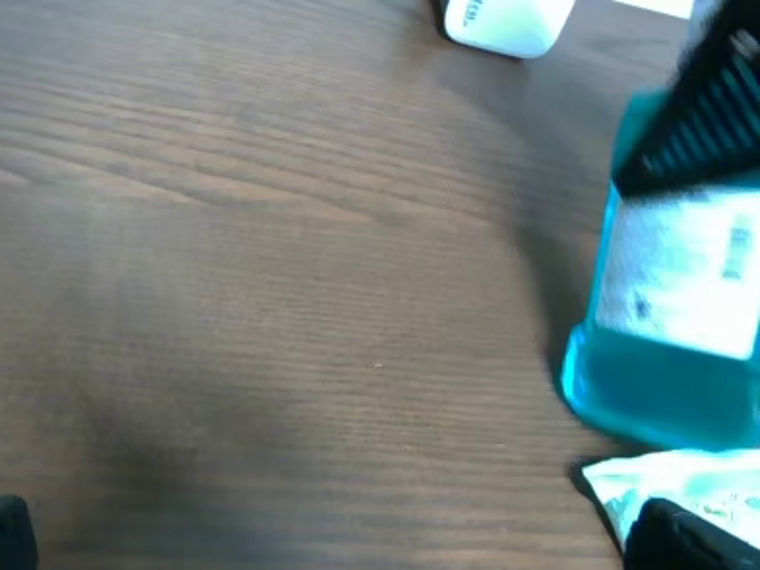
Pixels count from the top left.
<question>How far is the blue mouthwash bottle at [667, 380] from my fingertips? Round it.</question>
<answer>7 inches</answer>
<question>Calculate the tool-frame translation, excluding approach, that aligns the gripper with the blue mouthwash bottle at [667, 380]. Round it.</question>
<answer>right: 5 inches, down: 2 inches</answer>
